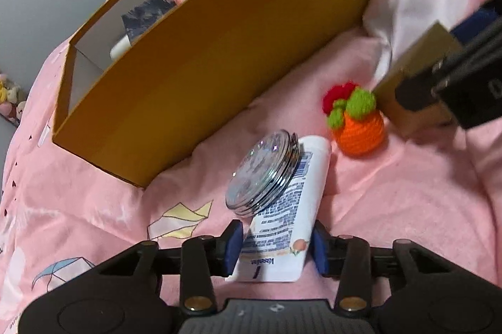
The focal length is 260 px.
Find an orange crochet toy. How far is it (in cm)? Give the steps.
Location: (356, 125)
Edges: (342, 85), (367, 153)
Span in the image = √((367 − 342)² + (153 − 85)²) = 72 px
Real span ≈ 5.3 cm
Distance from the camera = focal length × real span / span in the image = 260 × 5.3 / 72 = 19.1 cm
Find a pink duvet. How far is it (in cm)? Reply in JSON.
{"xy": [468, 195], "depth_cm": 11.0}
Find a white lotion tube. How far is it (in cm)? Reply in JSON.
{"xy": [278, 240], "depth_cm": 13.8}
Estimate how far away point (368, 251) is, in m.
0.090
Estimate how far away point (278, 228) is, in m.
0.144
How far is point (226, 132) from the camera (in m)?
0.231
